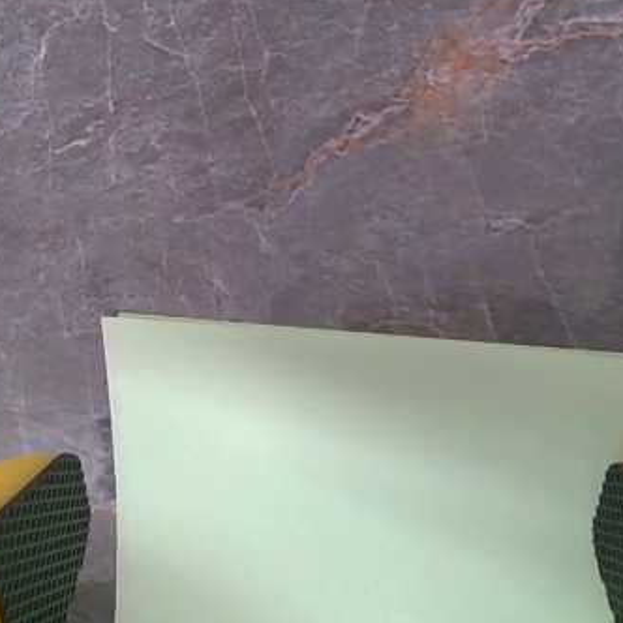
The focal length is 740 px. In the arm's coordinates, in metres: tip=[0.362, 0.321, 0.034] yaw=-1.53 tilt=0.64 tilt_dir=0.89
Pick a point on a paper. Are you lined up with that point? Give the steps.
Paper: at (344, 500)
Spot straight below the gripper: (398, 448)
Offset right in the picture ≈ -0.009 m
Offset up in the picture ≈ -0.010 m
Picture right, in the arm's axes = (cos(yaw), sin(yaw)) = (cos(-1.53), sin(-1.53)) = (0.041, -0.999)
Picture up, in the arm's axes = (-sin(yaw), cos(yaw)) = (0.999, 0.041)
Move = offset right × picture right + offset up × picture up = -0.009 × (0.041, -0.999) + (-0.010) × (0.999, 0.041) = (-0.010, 0.009) m
Target = tip + move = (0.362, 0.321) + (-0.010, 0.009) = (0.352, 0.330) m
Length of the move = √((-0.010)² + 0.009²) = 0.013 m
Lined up (within 0.02 m)? 0.013 < 0.02, so yes
